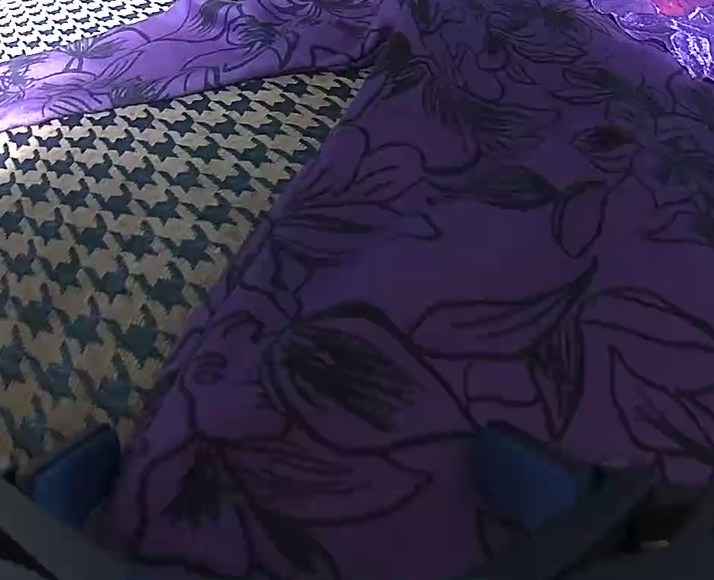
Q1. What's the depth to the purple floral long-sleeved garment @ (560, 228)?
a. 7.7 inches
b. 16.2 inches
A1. a

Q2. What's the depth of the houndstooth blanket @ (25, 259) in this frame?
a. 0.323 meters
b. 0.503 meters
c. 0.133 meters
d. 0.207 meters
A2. d

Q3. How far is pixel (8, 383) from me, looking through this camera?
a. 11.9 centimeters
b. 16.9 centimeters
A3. b

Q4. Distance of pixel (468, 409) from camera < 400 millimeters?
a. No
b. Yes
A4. b

